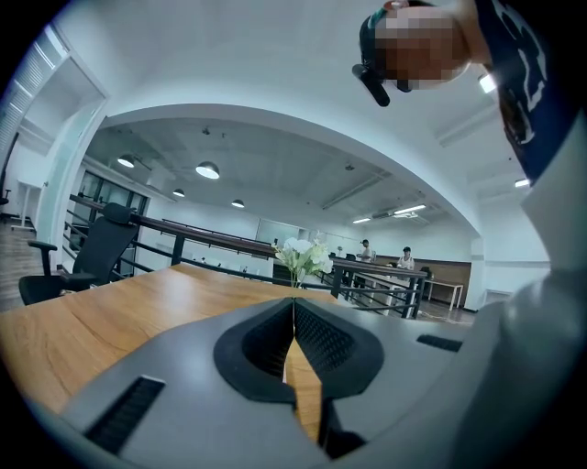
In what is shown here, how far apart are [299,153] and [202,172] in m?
2.543

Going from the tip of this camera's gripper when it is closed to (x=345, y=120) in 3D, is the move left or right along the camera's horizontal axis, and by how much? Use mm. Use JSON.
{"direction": "right", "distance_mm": 531}

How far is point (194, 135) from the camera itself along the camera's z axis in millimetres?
2977

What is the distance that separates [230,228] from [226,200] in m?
1.431

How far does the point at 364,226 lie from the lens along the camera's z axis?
22.349ft

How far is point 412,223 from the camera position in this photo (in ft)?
15.591

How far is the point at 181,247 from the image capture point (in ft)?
2.934

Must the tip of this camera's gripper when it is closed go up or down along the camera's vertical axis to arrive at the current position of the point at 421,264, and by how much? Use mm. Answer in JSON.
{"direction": "down", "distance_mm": 1106}

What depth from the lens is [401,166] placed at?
1279 millimetres

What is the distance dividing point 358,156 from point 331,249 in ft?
19.025

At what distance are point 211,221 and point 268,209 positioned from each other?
9.734 feet

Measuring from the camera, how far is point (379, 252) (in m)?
5.806

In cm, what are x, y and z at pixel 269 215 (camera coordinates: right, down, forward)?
(-118.8, -86.1, 658.4)

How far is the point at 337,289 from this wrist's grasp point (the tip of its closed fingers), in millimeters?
1057

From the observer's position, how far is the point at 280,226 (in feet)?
22.157

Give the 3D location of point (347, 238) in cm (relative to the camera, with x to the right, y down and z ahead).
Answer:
(268.5, 26.0, 670.2)

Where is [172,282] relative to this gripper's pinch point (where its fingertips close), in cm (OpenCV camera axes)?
(-55.0, 16.8, 37.5)

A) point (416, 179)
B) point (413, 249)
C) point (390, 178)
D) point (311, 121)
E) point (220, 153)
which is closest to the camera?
point (311, 121)

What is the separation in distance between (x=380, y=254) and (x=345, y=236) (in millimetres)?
1868

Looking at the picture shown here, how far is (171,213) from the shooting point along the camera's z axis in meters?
5.956

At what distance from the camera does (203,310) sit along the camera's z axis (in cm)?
39.8

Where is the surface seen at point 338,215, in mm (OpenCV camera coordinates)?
(2292, -906, 6814)

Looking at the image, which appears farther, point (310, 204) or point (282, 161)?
point (310, 204)

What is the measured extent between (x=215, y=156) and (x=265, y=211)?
10.746ft

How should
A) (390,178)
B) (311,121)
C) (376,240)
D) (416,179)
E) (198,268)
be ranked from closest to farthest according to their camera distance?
(198,268)
(311,121)
(416,179)
(390,178)
(376,240)
